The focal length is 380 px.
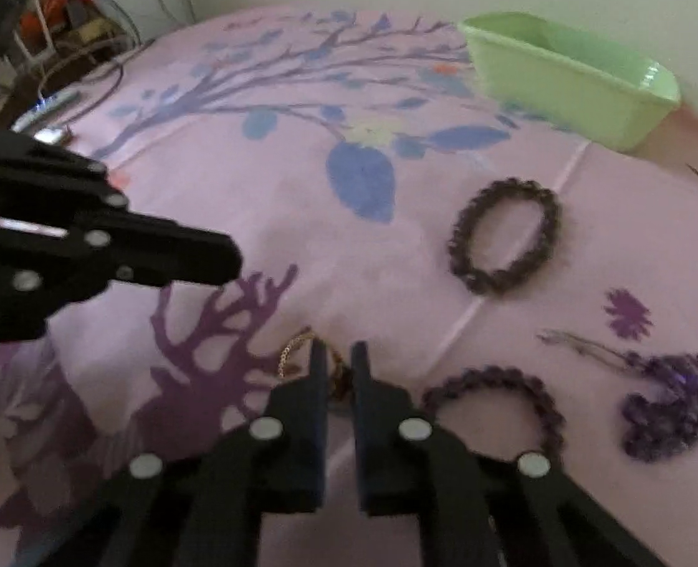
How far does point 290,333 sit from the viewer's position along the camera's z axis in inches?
5.66

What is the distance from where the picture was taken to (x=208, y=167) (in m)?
0.218

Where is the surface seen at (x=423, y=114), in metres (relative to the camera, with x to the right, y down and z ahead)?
(0.051, -0.113, 0.238)

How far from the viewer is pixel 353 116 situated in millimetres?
241

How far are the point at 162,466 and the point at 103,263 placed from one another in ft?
0.210

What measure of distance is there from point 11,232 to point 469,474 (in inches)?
5.26

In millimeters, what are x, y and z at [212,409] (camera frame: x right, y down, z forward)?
(-48, 46, 127)

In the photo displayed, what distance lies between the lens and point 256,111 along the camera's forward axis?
25.8 centimetres

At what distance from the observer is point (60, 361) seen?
0.142 m

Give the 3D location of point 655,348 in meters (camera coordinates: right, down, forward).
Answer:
(0.129, 0.029, 0.122)

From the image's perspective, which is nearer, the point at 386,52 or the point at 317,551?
the point at 317,551

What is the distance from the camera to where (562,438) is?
0.107m

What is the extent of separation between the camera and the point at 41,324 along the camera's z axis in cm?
8.0

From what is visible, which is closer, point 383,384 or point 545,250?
point 383,384

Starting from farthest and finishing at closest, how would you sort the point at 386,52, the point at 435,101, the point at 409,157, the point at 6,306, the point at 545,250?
the point at 386,52, the point at 435,101, the point at 409,157, the point at 545,250, the point at 6,306

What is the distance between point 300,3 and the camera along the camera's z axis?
1.540ft

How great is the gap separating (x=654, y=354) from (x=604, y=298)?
1.35 inches

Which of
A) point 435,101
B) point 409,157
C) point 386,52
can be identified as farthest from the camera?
point 386,52

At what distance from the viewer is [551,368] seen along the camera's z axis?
125 millimetres

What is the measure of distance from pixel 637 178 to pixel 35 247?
0.987 feet

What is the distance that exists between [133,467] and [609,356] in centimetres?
15.8

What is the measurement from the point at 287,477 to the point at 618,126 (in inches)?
10.62

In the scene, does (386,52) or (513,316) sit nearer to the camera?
(513,316)
